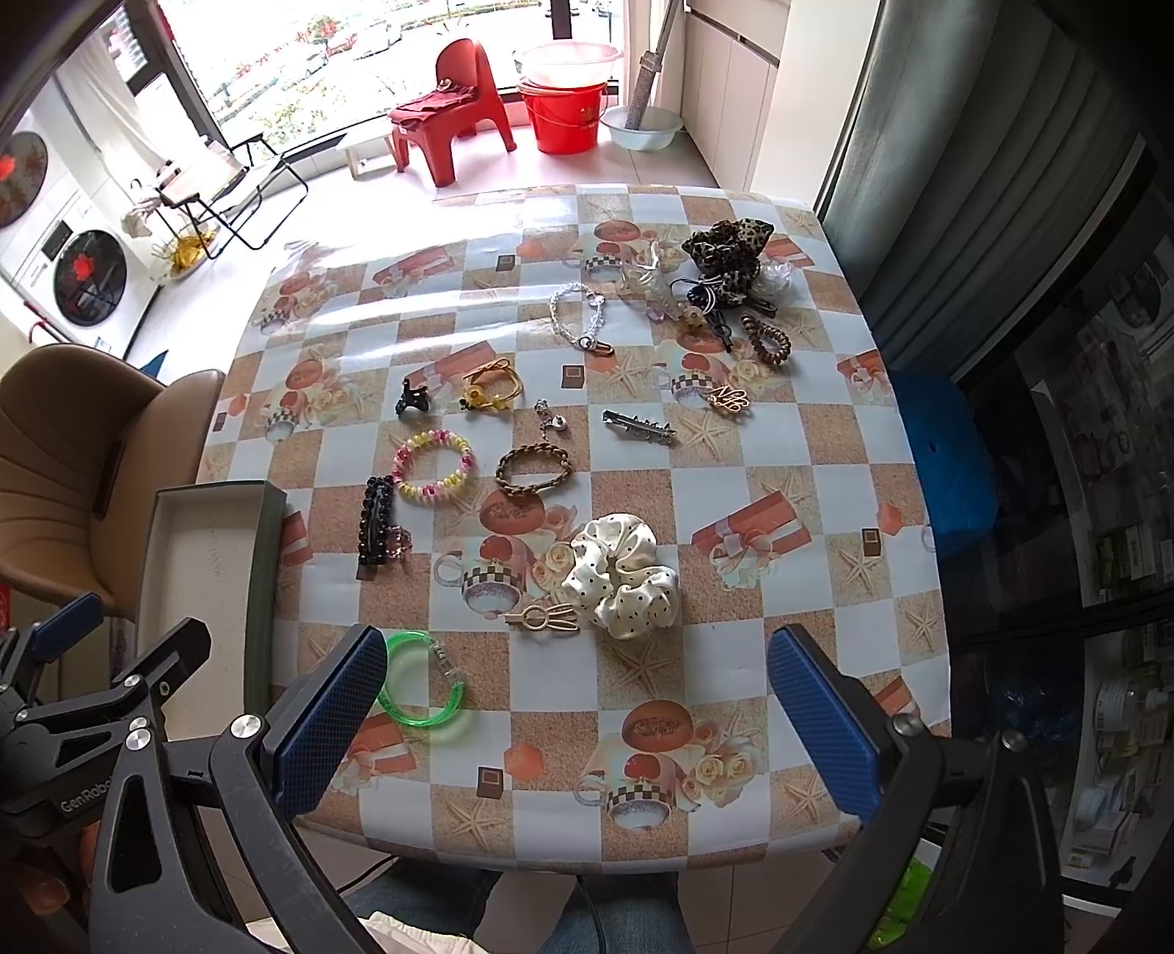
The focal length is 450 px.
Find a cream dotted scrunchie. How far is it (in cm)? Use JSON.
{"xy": [613, 548], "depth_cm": 32.1}
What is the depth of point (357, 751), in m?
0.298
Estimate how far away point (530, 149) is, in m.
1.412
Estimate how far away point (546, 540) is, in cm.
34.9
